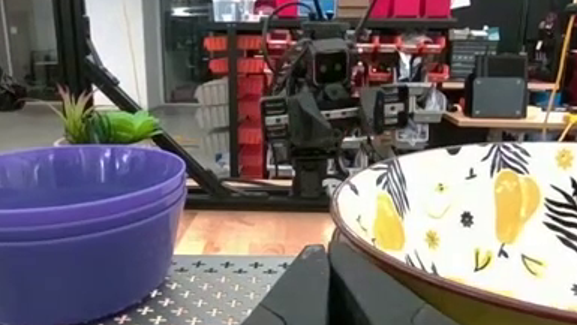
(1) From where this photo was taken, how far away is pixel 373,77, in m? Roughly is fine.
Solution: Around 2.37 m.
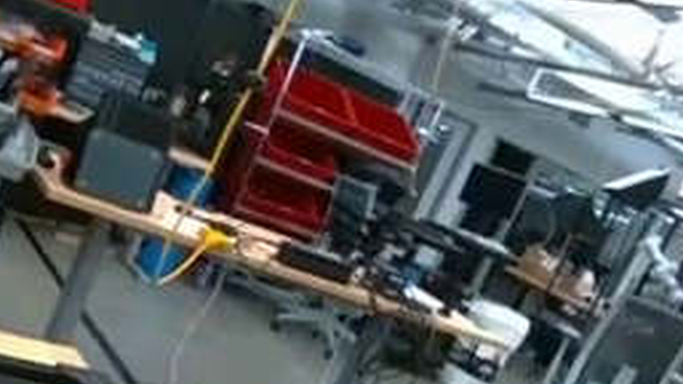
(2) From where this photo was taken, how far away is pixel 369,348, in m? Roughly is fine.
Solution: Around 3.23 m.
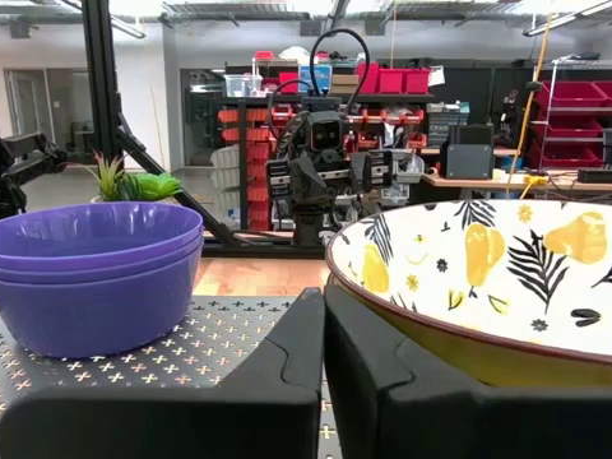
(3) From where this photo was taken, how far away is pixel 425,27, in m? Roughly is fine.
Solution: Around 4.88 m.
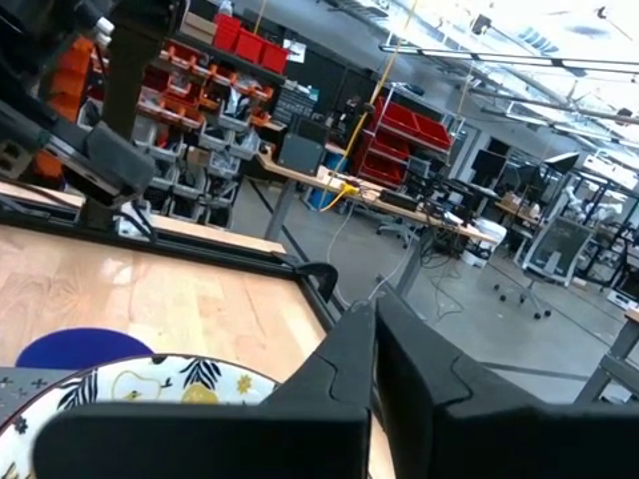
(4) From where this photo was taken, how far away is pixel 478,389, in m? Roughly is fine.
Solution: Around 0.06 m.
